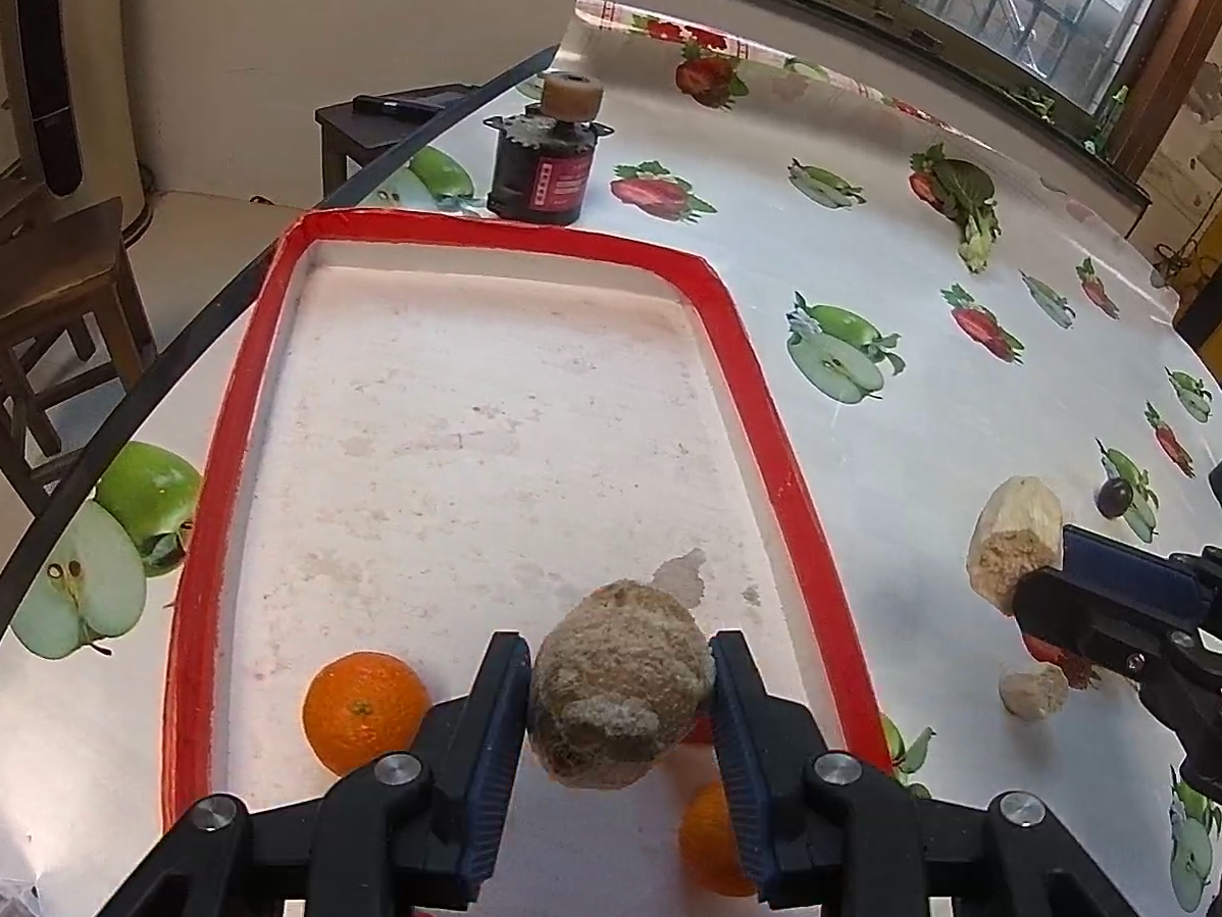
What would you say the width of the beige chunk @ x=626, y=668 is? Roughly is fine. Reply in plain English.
Just about 38 millimeters.
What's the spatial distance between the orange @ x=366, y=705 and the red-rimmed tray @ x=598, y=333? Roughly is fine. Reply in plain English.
About 200 millimeters.
